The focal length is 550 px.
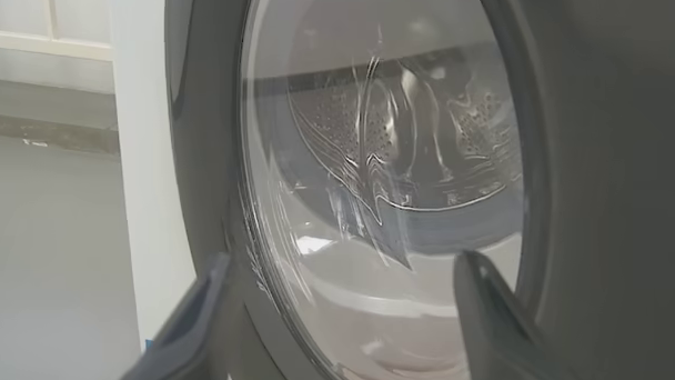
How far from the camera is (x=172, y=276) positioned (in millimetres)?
574

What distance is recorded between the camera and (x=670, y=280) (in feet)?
0.376

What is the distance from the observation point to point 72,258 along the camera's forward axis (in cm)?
94.3

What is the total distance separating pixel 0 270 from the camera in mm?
909

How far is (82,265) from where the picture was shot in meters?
0.927

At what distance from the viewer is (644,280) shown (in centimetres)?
12.0

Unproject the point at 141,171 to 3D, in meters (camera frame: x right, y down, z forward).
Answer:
(-0.187, -0.018, 0.522)

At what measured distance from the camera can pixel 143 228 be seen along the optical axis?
552 mm

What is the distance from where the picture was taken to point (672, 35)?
10.7 cm

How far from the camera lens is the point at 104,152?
1.264 meters
